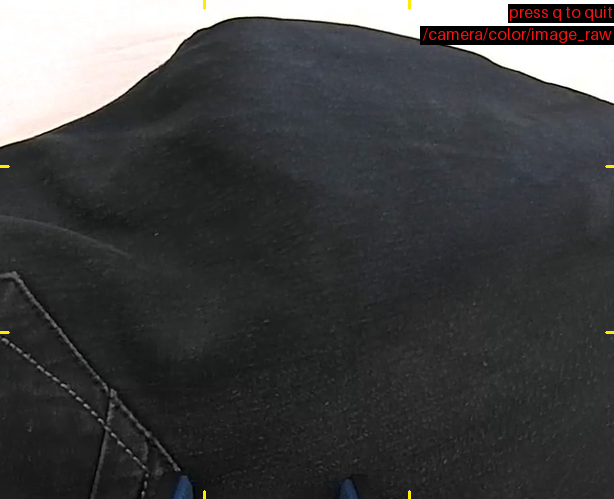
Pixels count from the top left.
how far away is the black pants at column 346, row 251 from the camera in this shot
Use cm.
Approximately 14.9 cm
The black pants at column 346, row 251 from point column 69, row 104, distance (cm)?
Approximately 14.3 cm
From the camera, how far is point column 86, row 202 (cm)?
Approximately 15.8 cm
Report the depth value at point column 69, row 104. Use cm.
Approximately 20.2 cm
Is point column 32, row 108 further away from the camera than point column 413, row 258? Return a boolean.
True
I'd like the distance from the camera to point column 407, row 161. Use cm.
Approximately 17.0 cm
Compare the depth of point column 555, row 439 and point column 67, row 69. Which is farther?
Point column 67, row 69
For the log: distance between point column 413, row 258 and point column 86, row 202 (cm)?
Approximately 10.7 cm
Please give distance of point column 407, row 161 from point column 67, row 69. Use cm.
Approximately 16.4 cm
